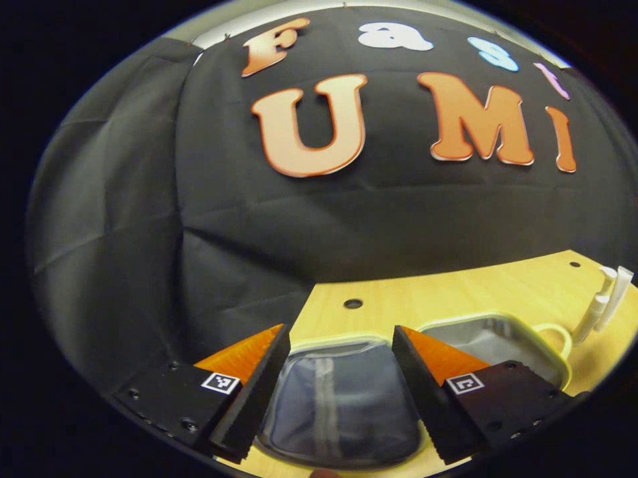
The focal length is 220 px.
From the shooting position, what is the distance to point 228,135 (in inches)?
20.83

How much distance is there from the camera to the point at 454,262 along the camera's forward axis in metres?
0.568

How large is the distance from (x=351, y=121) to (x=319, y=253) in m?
0.435

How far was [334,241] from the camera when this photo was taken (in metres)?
0.616

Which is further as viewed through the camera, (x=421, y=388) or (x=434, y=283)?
(x=434, y=283)

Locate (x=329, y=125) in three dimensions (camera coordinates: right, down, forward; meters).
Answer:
(0.019, -0.337, 0.481)

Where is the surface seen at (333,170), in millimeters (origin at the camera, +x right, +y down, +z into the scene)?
(36, -200, 524)

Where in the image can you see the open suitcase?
[342, 411]

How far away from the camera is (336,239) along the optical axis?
2.008 ft

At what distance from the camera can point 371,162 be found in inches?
19.92

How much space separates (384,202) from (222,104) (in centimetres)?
62.2

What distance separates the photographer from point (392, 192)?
528 millimetres

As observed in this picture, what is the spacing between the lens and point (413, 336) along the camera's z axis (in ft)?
0.391

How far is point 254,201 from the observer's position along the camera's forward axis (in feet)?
1.971

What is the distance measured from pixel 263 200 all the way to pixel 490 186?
671mm

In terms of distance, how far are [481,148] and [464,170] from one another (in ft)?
0.333

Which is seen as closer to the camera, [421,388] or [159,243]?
[421,388]

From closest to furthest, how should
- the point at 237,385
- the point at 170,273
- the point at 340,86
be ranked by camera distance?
1. the point at 237,385
2. the point at 340,86
3. the point at 170,273
